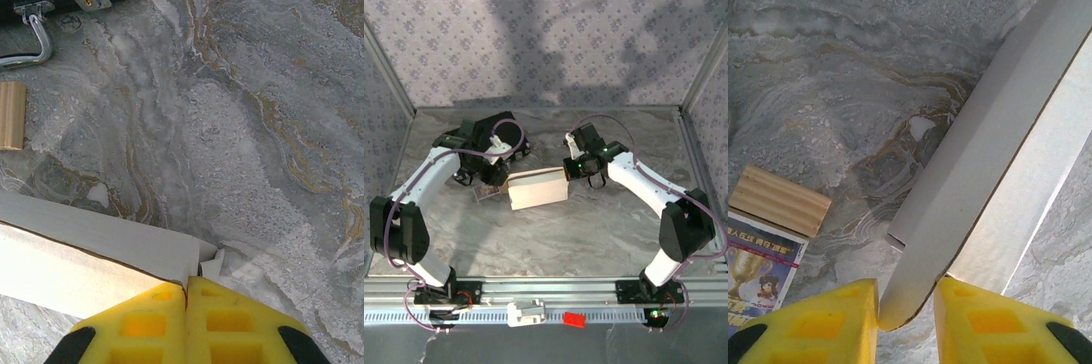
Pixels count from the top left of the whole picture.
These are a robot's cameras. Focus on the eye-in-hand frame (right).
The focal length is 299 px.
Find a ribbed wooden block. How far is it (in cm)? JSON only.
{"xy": [780, 200], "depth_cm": 19.8}
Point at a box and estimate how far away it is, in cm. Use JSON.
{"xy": [1011, 144], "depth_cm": 10.4}
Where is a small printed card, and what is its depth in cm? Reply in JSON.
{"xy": [734, 284], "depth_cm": 18.7}
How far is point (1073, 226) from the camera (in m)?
0.278
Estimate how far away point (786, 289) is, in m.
0.195
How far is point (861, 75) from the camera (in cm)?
22.6
